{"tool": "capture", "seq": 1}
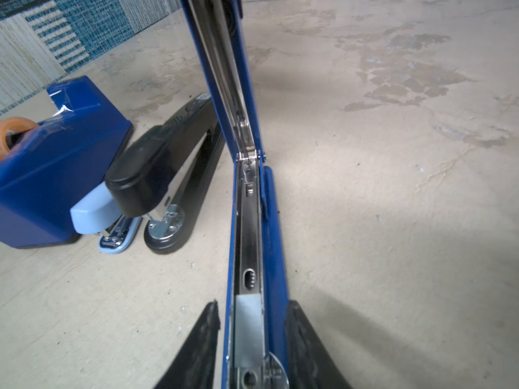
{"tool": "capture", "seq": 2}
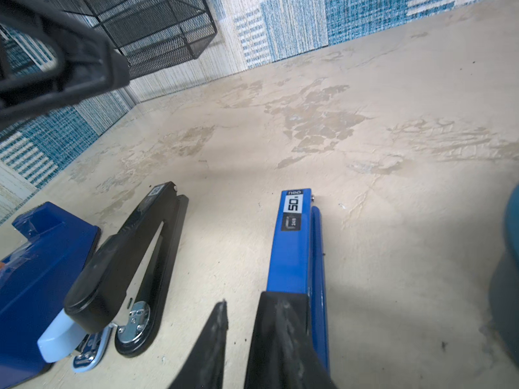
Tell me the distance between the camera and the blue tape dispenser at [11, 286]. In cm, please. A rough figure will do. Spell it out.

Seventeen centimetres

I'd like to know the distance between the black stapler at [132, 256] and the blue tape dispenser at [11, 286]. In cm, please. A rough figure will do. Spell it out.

Eleven centimetres

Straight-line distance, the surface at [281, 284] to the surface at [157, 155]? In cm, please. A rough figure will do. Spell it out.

Thirty-five centimetres

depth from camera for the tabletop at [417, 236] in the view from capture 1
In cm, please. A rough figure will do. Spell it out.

Fourteen centimetres

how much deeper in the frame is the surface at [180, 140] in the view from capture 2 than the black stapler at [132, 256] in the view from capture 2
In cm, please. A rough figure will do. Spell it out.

Twenty-two centimetres

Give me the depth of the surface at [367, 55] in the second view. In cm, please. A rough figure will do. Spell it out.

Thirty-six centimetres

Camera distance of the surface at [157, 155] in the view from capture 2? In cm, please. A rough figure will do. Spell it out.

Thirty-eight centimetres

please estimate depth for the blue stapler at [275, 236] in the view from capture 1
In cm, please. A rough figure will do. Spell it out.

Fourteen centimetres

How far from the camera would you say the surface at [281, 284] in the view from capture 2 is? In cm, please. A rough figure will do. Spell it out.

Twelve centimetres

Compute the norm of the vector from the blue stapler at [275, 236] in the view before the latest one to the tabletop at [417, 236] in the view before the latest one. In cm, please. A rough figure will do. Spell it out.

Eight centimetres

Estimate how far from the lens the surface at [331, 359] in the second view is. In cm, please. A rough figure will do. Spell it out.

Thirteen centimetres

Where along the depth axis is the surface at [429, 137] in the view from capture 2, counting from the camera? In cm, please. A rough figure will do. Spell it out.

Twenty-one centimetres

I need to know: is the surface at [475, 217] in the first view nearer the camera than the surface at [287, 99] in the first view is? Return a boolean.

True

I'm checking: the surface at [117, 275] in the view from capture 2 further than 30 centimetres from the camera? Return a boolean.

False

